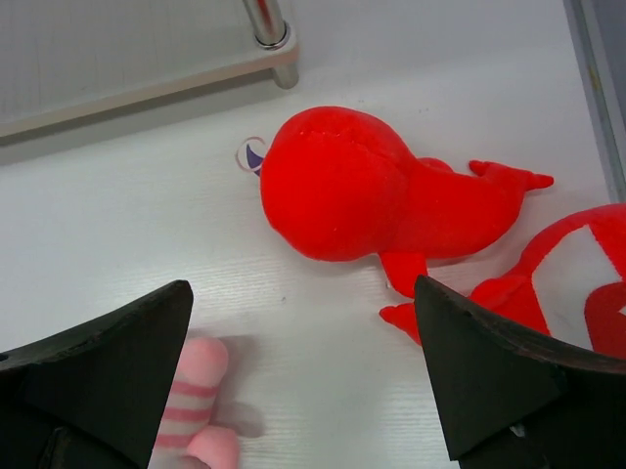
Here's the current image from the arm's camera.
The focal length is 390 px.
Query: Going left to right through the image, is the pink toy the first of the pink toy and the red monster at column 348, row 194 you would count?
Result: yes
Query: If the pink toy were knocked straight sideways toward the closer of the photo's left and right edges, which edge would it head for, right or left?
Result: left
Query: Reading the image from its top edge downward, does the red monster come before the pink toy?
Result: yes
